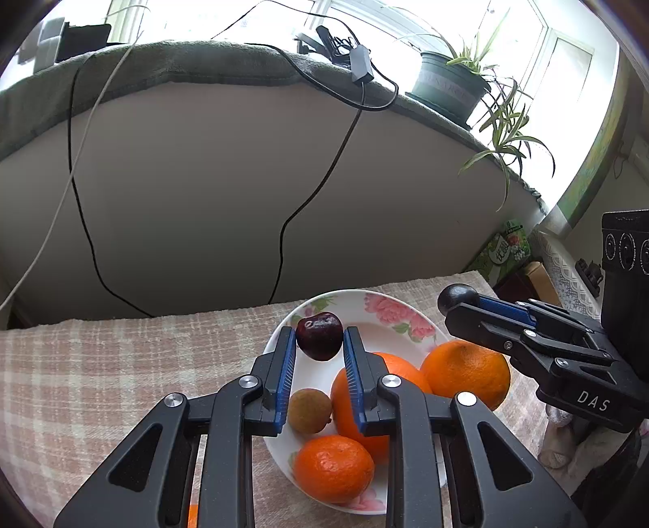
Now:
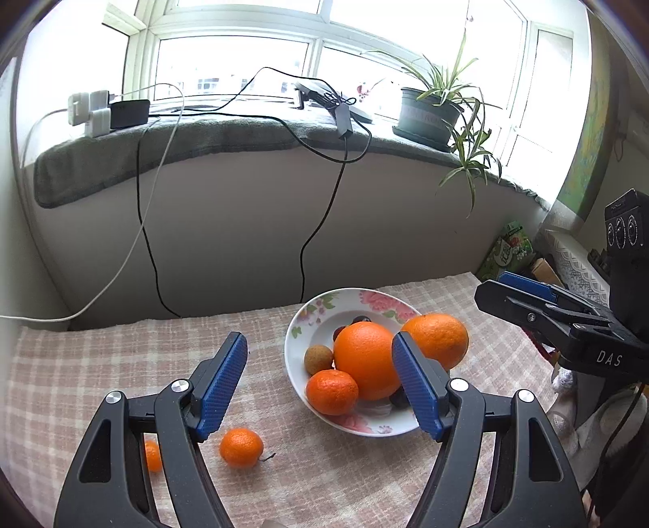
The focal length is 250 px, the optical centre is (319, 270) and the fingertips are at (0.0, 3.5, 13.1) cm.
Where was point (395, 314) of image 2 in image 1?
[409, 329]
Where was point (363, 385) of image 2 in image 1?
[376, 455]
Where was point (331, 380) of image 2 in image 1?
[335, 461]
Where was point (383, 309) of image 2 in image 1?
[393, 321]
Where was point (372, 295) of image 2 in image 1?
[382, 300]
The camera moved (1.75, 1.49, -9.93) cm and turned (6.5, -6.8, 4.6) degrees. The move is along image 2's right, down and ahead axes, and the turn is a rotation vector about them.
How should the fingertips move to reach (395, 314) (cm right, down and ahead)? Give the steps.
Match in image 1: (409, 329)
Lens distortion: small
Without the rotation = (409, 329) rotated by (-6.5, 6.8, -4.6) degrees = (454, 355)
Disparity in x = 454 − 395 = 59 px
Pixels from centre = 454 − 319 = 135 px
Depth = (focal length × move right − pixels from centre × move ahead) ÷ disparity = (250 × 1.75 − 135 × (-9.93)) ÷ 59 = (437.5 − (-1340.55)) ÷ 59 = 1778.05 ÷ 59 = 30.1 cm
Right of the camera ≈ 9.6 cm
Down from the camera ≈ 5.6 cm
From the fingertips = (right, down, depth) − fingertips = (9.6, 5.6, 30.1) − (0.0, 3.5, 13.1) = (9.6, 2.1, 17.0) cm
Between the fingers? no
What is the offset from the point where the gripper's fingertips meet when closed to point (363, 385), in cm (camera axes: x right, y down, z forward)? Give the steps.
Match in image 1: (376, 455)
Lens distortion: too large to triangulate
Depth by eye ≈ 19.2 cm
Right of the camera ≈ 3.7 cm
Down from the camera ≈ 9.7 cm
From the fingertips = (right, down, depth) − fingertips = (3.7, 9.7, 19.2) − (0.0, 3.5, 13.1) = (3.7, 6.2, 6.1) cm
Between the fingers? no
